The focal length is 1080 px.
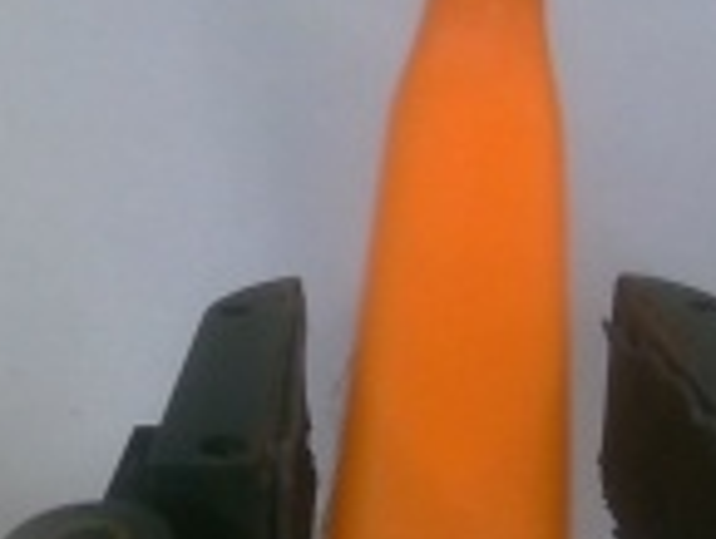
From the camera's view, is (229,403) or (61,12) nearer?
(229,403)

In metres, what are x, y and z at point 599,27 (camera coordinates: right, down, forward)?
(0.054, -0.054, 0.239)

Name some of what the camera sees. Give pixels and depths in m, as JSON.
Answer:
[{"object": "unbranded orange brush handle", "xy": [466, 279], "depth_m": 0.088}]

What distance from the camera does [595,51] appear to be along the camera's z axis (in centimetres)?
23.4

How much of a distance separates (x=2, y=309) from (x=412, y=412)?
0.13m

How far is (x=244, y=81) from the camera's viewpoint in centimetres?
22.7

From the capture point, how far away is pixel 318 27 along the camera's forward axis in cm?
23.8

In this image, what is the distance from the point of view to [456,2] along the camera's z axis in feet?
0.36

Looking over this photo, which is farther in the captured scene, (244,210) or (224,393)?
(244,210)

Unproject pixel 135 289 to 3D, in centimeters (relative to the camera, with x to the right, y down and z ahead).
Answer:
(-4.0, 0.4, 19.4)

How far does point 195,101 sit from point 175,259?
4.1 centimetres

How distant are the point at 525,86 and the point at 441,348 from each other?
0.03 m

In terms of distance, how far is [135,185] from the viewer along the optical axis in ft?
0.69

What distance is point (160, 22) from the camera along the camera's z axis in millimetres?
238

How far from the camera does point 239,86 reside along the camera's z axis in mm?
226

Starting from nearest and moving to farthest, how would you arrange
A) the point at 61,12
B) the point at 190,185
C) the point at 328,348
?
the point at 328,348 → the point at 190,185 → the point at 61,12

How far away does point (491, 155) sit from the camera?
0.10 m
